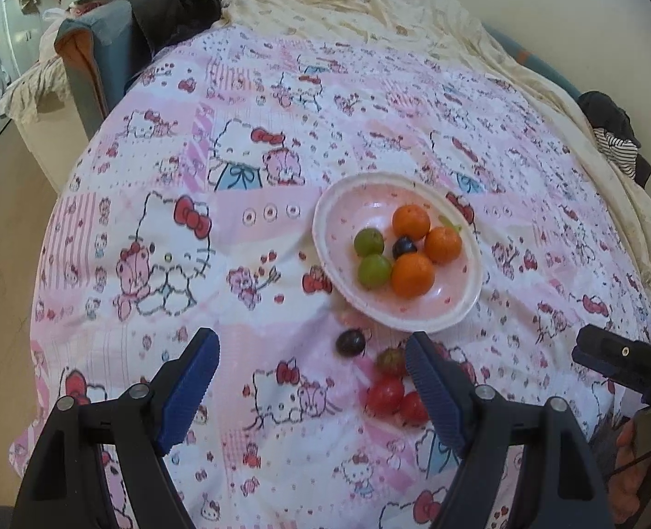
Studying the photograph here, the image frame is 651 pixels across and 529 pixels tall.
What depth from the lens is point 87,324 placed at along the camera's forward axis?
175 mm

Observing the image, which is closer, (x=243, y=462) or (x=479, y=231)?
(x=243, y=462)

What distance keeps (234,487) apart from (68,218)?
0.974ft

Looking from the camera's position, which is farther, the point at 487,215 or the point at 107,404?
the point at 487,215

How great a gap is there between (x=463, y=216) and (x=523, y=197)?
0.582 feet

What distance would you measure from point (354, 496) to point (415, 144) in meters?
0.43

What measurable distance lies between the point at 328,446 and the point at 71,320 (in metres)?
0.25

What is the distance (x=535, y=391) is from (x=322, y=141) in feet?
1.34

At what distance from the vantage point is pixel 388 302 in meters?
0.27

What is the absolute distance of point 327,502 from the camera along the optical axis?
0.478 feet

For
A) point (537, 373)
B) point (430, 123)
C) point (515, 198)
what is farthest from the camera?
point (430, 123)

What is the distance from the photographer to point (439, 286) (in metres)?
0.29

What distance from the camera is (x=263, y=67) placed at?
43.7cm

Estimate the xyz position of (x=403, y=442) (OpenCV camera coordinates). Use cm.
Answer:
(6.2, 13.9, 18.5)

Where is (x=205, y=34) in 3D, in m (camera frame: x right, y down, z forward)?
(-0.228, -0.451, 0.383)

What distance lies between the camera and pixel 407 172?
1.165 ft

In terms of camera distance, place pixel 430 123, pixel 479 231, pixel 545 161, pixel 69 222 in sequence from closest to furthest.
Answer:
1. pixel 69 222
2. pixel 479 231
3. pixel 430 123
4. pixel 545 161

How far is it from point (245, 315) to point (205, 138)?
0.23 m

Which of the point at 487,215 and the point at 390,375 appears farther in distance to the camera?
the point at 487,215

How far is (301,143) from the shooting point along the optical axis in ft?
1.11

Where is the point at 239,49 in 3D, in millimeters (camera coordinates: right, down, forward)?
(-175, -453, 450)

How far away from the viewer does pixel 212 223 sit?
261mm

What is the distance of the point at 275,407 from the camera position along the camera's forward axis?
198mm
